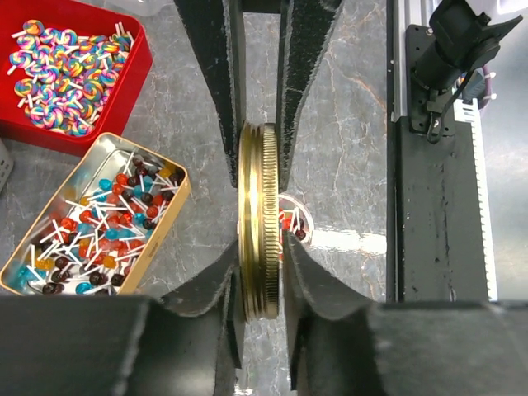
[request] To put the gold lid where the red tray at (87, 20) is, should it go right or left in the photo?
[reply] left
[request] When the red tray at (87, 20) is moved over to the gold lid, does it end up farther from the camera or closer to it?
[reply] closer
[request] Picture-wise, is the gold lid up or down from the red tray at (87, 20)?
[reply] down
